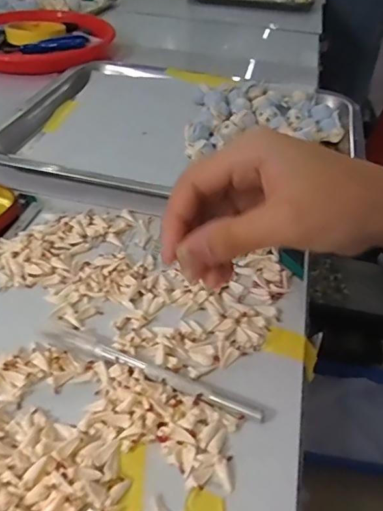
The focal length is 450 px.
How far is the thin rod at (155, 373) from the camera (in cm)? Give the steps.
Edge pixels: (45, 330), (264, 414)
Real size: about 13.7 cm
Size in the image = sqrt((264 - 45)^2 + (414 - 330)^2) = 235 px
Distance from the camera = focal length * real size / size in the image = 450 * 13.7 / 235 = 26.2 cm
